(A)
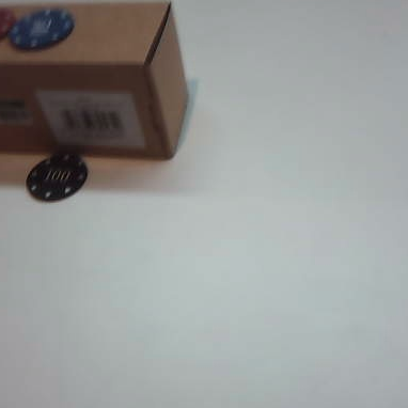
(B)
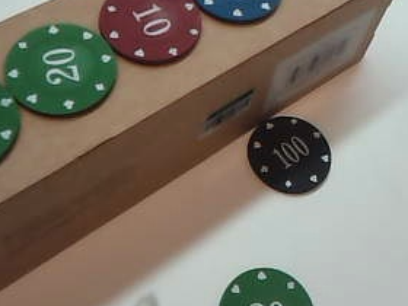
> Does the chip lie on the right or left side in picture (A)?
left
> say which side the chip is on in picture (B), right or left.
right
